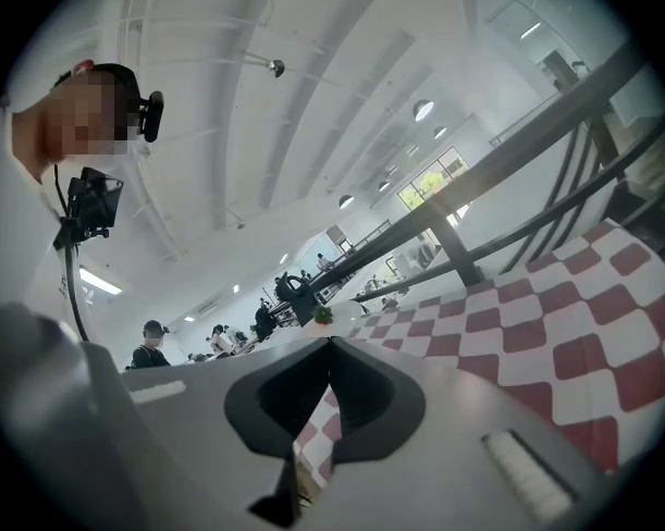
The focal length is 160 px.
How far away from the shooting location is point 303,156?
3.971 m

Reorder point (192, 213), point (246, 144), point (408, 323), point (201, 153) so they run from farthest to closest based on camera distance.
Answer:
point (192, 213) > point (246, 144) > point (201, 153) > point (408, 323)

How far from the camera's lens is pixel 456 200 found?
0.431 metres

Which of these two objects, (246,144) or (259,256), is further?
(259,256)

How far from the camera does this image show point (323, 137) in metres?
3.826

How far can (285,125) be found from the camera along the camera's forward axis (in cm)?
291.5

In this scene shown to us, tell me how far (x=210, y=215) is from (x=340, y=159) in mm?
4276

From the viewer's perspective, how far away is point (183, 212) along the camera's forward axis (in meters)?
2.798

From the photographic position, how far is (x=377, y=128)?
4099 mm

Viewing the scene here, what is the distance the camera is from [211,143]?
211.9 centimetres

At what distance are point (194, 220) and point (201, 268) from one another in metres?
1.447

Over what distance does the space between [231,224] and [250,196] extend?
3.526 feet

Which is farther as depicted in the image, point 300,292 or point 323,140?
point 323,140

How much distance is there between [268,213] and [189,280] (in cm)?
318.5

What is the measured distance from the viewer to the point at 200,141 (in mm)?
1934

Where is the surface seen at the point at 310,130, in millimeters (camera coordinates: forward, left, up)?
(3276, 526, 3288)

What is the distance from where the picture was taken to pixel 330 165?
4.850 m

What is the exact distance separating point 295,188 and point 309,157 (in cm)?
123.9

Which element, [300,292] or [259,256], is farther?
[259,256]

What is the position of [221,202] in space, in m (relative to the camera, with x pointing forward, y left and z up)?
(3.534, 2.813, 1.572)

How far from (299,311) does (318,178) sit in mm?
5063

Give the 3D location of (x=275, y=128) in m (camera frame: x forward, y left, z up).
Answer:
(2.828, 1.231, 2.965)

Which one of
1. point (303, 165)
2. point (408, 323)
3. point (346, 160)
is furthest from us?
point (346, 160)
